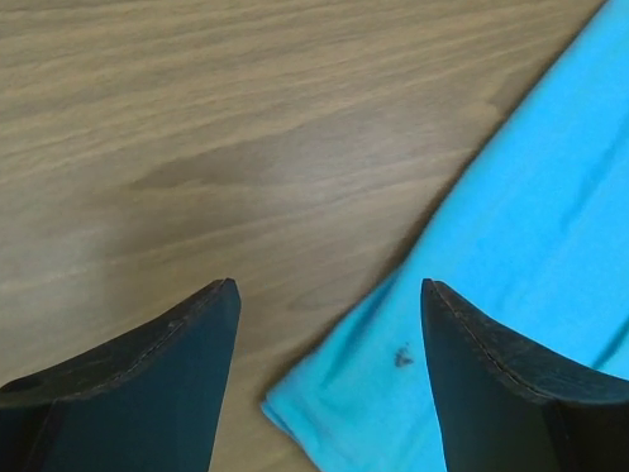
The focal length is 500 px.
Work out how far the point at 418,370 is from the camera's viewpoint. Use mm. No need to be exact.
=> About 251 mm from the camera.
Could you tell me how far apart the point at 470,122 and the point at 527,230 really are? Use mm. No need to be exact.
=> Just about 69 mm.
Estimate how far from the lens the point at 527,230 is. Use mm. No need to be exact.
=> Roughly 271 mm from the viewpoint.
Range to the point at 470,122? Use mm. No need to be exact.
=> 264 mm, roughly.
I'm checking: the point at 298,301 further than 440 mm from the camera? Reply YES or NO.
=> NO.
